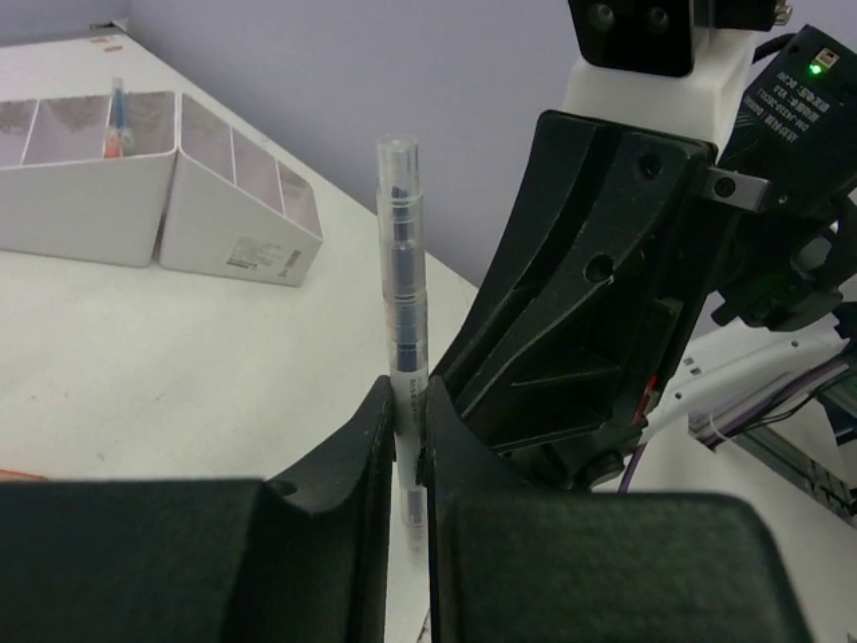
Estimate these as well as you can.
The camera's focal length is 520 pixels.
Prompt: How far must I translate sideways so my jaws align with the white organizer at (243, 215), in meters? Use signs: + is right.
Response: -0.165

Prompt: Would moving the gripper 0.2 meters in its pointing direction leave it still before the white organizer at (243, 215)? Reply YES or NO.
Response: YES

